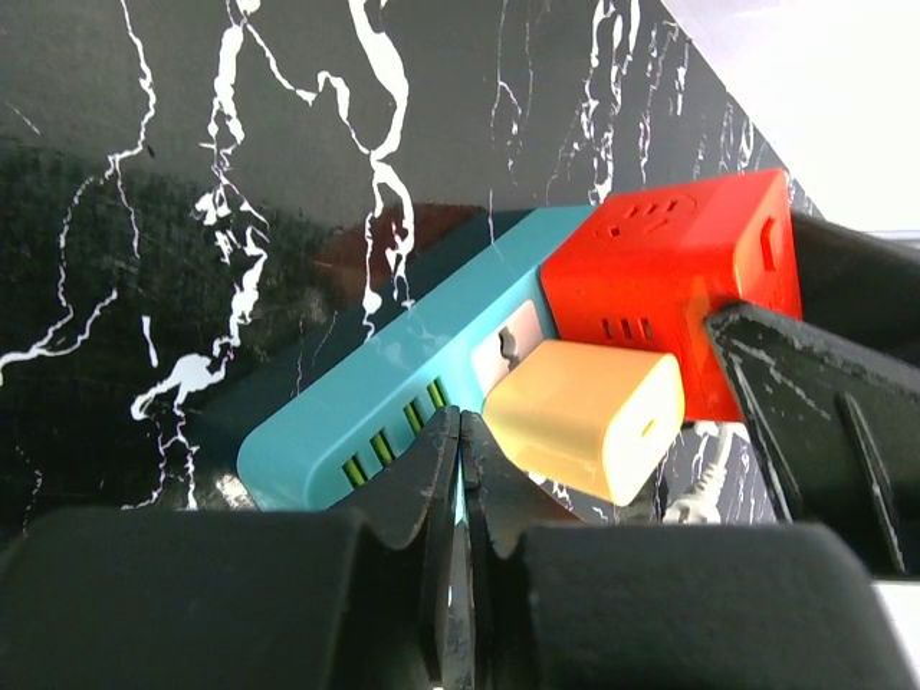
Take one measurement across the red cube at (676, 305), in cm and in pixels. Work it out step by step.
Real span ≈ 7.9 cm
Edge pixels: (556, 322), (799, 289)
Span in pixels = √((799 − 556)² + (322 − 289)²) = 245 px
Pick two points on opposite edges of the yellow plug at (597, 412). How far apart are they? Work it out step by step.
Real span ≈ 5.1 cm
Edge pixels: (505, 378), (673, 440)
Span in pixels = √((673 − 505)² + (440 − 378)²) = 179 px
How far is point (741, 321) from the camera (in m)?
0.14
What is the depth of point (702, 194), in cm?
16.8
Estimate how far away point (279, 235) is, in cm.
14.5
